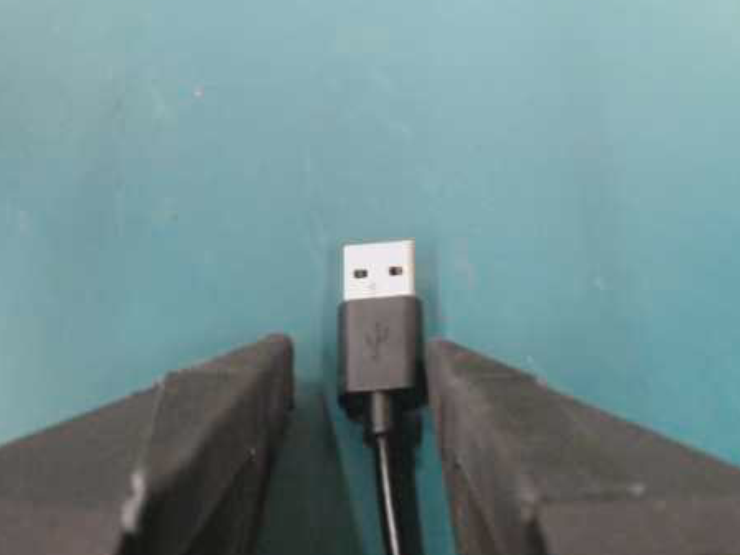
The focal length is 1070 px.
At what distance from the camera does pixel (96, 112) appear, in m? -> 0.181 m.
What distance is pixel (679, 503) from the camera at, in m? -> 0.087 m.
Quick one: depth of pixel (712, 323), in m? -> 0.177 m.
If I'm looking through this camera, how far away is pixel (582, 269), in m? -> 0.177 m.
What depth would a depth sensor at the camera report for pixel (643, 412), in m? -> 0.166 m.
So how far away from us is pixel (590, 399) in this picture, in m? -> 0.165 m.
how far away is pixel (213, 433) from the camera in this shot
Measure in m. -> 0.111 m.
Quick check: how far is pixel (590, 399) from pixel (679, 503), in m? -> 0.079 m.
